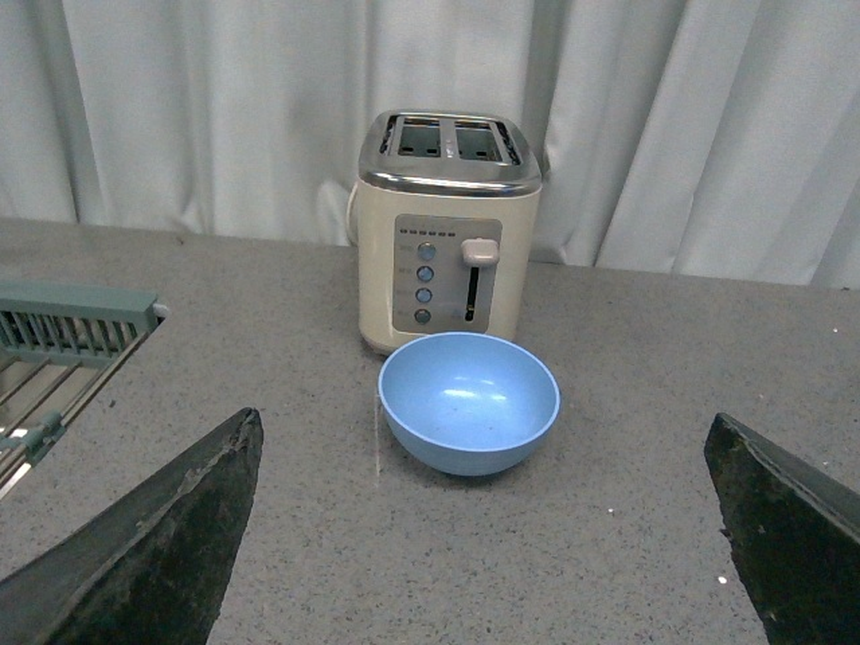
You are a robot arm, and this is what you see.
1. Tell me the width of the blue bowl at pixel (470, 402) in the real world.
13.2 centimetres
